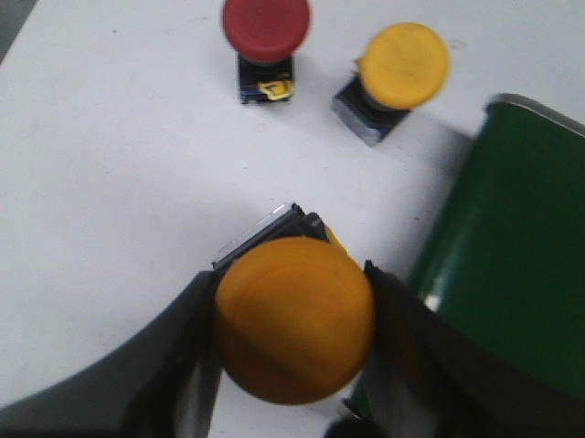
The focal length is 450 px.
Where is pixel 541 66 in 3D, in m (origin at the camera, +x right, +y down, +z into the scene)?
(0.152, -0.081, 0.277)

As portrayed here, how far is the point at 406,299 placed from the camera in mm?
102

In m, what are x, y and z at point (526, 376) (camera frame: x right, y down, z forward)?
(0.038, 0.029, 0.073)

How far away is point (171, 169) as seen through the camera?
0.26m

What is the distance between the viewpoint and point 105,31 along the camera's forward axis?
0.860 ft

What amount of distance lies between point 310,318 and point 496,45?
24.4 cm

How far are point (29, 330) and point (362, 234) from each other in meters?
0.19

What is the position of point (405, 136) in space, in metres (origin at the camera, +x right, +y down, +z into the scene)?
(0.067, -0.037, 0.268)

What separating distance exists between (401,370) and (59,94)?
0.24 metres

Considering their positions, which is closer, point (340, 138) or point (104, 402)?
point (104, 402)

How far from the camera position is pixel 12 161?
25.3 cm

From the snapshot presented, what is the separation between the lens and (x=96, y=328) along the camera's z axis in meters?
0.25

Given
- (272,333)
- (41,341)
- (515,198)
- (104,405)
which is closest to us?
(104,405)

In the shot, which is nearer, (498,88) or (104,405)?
(104,405)

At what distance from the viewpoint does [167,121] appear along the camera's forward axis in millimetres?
260

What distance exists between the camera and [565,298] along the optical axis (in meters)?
0.19

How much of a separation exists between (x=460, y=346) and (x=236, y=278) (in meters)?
0.05

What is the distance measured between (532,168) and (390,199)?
0.08 m

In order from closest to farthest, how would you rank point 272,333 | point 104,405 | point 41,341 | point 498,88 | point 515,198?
point 104,405 < point 272,333 < point 515,198 < point 41,341 < point 498,88

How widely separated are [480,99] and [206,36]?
0.17m

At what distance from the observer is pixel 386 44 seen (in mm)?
194

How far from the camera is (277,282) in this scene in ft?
0.34
